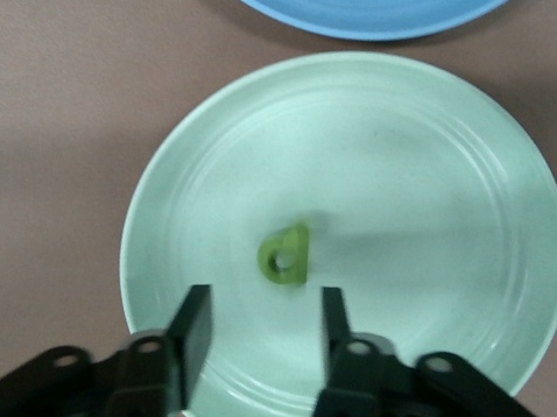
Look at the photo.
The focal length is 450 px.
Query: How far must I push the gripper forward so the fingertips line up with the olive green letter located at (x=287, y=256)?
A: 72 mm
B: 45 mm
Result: B
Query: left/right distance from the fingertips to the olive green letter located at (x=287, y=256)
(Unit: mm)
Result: right: 7 mm
